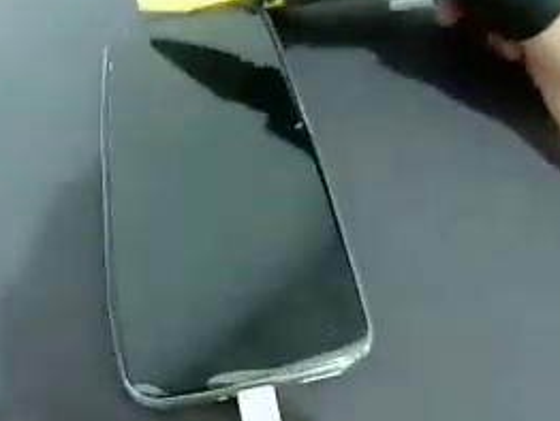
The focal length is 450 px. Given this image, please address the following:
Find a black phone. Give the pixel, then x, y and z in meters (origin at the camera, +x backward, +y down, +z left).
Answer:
(221, 219), at (-0.157, 0.003, 0.020)

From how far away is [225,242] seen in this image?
0.15m

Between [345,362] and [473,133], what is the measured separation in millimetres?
114

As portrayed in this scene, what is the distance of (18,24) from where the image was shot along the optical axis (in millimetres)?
235

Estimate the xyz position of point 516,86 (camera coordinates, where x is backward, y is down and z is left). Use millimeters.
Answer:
(-199, -64, -118)

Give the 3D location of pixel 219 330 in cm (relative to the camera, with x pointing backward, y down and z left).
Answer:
(-13.8, 3.8, 1.9)

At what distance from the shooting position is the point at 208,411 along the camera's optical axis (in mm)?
127

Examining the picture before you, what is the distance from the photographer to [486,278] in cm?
14.9

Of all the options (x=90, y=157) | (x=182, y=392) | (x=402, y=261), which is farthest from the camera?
(x=90, y=157)

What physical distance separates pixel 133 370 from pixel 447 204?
4.99 inches

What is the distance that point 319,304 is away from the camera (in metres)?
0.14

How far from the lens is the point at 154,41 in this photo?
0.21 meters

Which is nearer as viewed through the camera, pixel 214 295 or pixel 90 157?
pixel 214 295

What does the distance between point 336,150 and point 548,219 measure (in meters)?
0.09

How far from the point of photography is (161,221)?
0.16 metres

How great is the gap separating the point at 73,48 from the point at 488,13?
0.20 metres

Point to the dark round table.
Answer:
[531, 379]

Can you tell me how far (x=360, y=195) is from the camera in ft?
0.54

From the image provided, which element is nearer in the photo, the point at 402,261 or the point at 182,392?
the point at 182,392
